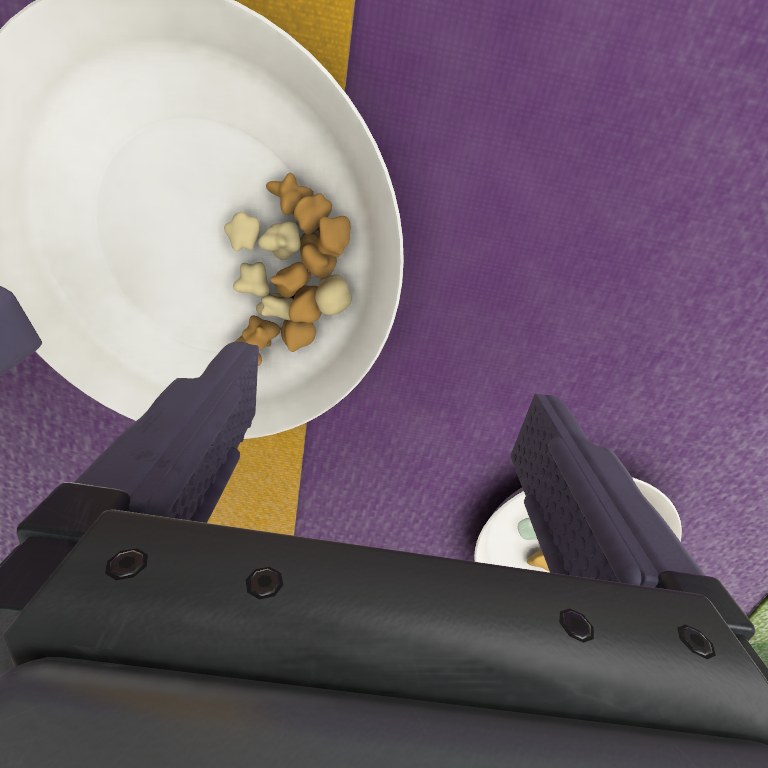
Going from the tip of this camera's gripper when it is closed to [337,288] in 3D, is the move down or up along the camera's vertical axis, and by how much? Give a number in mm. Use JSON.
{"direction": "up", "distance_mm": 69}

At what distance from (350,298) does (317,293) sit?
0.073 ft

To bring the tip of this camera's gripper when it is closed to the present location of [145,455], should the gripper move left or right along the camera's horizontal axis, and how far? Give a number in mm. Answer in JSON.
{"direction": "left", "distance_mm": 51}

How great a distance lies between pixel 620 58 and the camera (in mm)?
247

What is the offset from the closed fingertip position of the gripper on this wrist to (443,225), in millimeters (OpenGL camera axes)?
(37, 113, -137)

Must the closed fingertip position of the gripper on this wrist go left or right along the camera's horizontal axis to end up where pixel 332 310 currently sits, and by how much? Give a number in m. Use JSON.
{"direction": "left", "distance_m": 0.037}

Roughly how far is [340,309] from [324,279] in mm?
23

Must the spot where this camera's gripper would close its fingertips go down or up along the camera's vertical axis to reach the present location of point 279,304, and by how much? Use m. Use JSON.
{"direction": "up", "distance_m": 0.061}

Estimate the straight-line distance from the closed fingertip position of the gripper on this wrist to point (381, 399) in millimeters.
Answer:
200

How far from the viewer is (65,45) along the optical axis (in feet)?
0.734

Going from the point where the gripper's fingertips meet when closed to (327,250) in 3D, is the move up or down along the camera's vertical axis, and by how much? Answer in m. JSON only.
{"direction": "up", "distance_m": 0.091}

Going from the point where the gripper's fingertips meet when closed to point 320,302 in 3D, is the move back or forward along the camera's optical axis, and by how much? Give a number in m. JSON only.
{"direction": "forward", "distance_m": 0.132}

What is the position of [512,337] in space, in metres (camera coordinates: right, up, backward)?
(0.097, 0.035, -0.326)

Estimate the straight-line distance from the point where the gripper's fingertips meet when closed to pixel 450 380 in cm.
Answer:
19.8

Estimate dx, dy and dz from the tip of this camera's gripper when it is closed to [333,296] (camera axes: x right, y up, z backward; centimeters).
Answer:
(-3.6, 6.4, -12.9)

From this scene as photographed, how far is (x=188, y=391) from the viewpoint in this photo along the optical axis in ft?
0.361

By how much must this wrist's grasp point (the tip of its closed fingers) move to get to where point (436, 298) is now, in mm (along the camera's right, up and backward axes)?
(35, 69, -160)

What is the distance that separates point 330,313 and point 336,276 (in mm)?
25

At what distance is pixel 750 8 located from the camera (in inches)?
9.27

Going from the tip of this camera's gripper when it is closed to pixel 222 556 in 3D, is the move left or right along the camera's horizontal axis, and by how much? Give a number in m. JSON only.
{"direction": "left", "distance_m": 0.025}
